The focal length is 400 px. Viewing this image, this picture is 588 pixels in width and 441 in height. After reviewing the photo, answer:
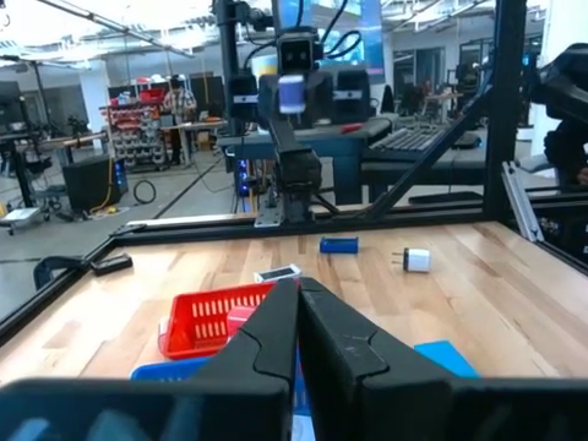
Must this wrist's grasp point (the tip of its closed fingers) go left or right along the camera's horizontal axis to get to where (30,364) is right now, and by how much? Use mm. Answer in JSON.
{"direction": "left", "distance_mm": 292}

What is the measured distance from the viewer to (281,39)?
21.70 inches

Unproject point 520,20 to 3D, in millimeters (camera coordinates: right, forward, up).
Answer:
(357, 659, 318)

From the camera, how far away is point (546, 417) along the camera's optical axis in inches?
1.47

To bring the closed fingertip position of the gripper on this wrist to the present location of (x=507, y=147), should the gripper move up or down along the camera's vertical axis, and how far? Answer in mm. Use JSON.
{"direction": "up", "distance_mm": 146}

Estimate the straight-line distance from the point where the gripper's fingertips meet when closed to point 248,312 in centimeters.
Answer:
29.1

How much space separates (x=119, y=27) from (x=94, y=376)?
4870 millimetres

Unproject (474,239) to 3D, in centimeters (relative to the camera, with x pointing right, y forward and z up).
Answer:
(29.4, 67.3, -3.1)

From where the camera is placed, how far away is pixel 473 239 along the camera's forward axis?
67.3 cm

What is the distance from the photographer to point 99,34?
4361 mm

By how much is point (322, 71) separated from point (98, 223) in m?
3.61

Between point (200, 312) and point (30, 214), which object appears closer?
point (200, 312)

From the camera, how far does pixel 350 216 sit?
760mm

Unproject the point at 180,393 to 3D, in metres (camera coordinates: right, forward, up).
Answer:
(-0.010, 0.033, -0.015)

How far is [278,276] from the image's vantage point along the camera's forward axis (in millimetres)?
554

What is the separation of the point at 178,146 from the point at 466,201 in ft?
14.99

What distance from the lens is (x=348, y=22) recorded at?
1310 millimetres

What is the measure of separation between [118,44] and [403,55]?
3232mm

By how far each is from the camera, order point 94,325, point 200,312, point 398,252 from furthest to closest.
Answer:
point 398,252
point 94,325
point 200,312

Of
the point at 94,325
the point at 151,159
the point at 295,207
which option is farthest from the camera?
the point at 151,159

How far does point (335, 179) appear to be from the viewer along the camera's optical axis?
42.17 inches

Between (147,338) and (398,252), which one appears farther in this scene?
(398,252)

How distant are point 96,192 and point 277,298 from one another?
4314mm

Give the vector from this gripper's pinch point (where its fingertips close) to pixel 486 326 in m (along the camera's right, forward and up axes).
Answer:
(0.202, 0.325, -0.092)

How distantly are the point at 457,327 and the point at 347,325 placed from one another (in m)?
0.41

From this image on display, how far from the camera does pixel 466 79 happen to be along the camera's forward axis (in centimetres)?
440.1

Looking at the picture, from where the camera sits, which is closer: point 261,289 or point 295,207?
point 261,289
